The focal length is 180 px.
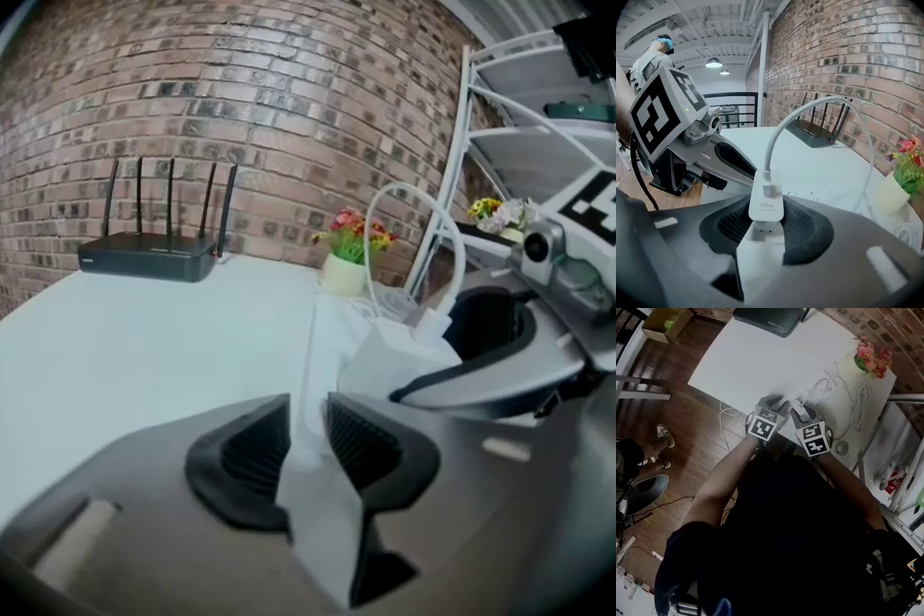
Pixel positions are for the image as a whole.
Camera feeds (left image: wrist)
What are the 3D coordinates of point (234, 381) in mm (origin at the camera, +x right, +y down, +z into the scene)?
(-61, 62, 138)

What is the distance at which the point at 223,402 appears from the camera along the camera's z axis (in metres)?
0.118

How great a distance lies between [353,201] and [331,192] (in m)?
0.073

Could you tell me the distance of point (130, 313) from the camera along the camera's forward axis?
15.8cm

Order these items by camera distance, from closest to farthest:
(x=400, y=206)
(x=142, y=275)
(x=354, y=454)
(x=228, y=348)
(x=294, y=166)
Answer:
(x=354, y=454) → (x=228, y=348) → (x=142, y=275) → (x=294, y=166) → (x=400, y=206)

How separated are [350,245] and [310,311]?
0.177 metres

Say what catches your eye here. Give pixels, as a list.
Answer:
- strip (318, 525)

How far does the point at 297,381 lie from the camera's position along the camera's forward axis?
0.158 m

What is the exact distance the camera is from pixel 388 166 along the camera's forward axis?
0.456m

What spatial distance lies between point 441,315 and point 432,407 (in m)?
0.045

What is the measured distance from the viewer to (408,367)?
8.3 cm

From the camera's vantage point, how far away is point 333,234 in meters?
0.382

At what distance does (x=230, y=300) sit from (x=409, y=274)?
62.3 centimetres

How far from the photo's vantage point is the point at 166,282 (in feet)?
0.796

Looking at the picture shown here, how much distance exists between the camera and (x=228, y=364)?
0.153 metres

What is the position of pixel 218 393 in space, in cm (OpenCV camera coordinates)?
(-6.9, 6.7, 12.3)

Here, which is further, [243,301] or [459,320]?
[243,301]

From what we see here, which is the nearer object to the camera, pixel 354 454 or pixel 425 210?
pixel 354 454
